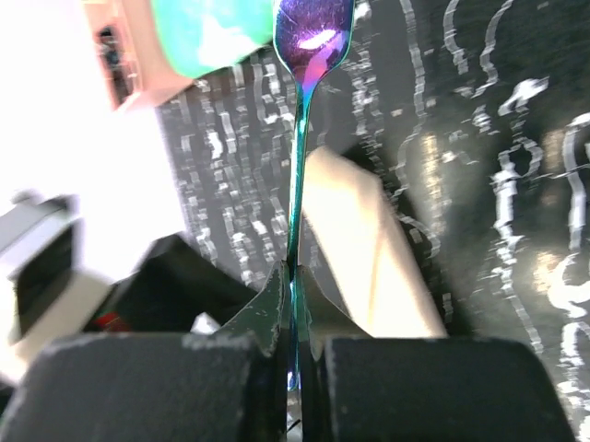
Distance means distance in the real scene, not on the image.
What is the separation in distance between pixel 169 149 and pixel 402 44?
55.3 cm

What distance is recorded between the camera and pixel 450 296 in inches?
10.08

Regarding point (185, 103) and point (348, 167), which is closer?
point (348, 167)

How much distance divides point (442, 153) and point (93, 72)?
67.5 cm

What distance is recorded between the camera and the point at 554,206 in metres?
0.186

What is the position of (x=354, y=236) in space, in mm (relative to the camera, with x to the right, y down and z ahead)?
(43, 9, 282)

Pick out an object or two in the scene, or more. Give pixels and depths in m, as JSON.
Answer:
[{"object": "teal spoon", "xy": [312, 41], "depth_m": 0.111}]

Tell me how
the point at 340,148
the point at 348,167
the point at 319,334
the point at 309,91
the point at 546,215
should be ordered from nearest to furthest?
the point at 319,334 → the point at 309,91 → the point at 546,215 → the point at 348,167 → the point at 340,148

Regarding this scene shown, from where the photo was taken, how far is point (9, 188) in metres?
0.607

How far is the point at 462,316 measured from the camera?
253 millimetres

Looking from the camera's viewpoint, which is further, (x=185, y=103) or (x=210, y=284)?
(x=185, y=103)

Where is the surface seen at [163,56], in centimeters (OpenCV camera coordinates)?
(-16.8, -20.9, 44.4)

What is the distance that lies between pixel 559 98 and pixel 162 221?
0.720 m

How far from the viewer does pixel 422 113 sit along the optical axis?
0.760ft

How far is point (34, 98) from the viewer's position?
61.3 centimetres

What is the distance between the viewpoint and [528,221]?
0.650ft

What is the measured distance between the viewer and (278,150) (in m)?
0.381

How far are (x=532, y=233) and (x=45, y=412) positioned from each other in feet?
0.744
